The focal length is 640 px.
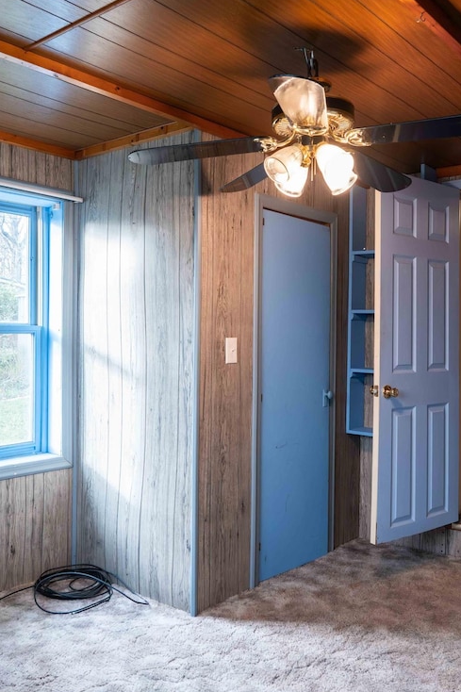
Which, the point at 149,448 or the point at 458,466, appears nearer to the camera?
the point at 149,448

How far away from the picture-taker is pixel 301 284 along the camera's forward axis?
3612 mm

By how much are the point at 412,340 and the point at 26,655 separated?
96.0 inches

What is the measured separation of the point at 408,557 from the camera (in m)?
3.79

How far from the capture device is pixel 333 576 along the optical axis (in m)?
3.48

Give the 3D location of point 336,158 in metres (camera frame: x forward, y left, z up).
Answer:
(2.01, -0.33, 0.59)

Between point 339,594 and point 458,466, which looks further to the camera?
point 458,466

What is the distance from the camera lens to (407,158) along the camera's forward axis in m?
3.65

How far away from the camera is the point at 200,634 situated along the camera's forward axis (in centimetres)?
282

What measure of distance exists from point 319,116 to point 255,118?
1.34m

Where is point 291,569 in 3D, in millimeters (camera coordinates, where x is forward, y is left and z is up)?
(3571, -343, -1247)

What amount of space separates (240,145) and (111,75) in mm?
729

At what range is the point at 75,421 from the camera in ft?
12.0

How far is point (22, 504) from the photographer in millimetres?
3398

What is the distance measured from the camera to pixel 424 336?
3.64 metres

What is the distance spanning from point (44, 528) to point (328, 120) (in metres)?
2.57

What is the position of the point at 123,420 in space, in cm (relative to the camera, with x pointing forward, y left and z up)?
(337, 56, -39)

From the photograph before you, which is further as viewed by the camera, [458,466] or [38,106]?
[458,466]

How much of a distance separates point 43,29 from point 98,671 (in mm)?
2376

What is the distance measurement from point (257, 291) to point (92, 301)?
0.93 m

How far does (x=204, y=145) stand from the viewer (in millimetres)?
2241
